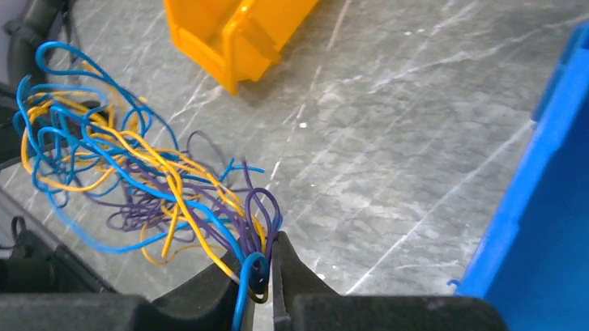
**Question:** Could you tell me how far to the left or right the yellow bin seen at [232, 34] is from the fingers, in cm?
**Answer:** 3.4 cm to the left.

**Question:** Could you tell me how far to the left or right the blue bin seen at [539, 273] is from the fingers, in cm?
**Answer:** 18.2 cm to the right.

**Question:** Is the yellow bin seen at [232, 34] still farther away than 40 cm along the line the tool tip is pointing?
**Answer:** No.

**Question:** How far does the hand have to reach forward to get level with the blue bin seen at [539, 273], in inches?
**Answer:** Approximately 1.1 in.

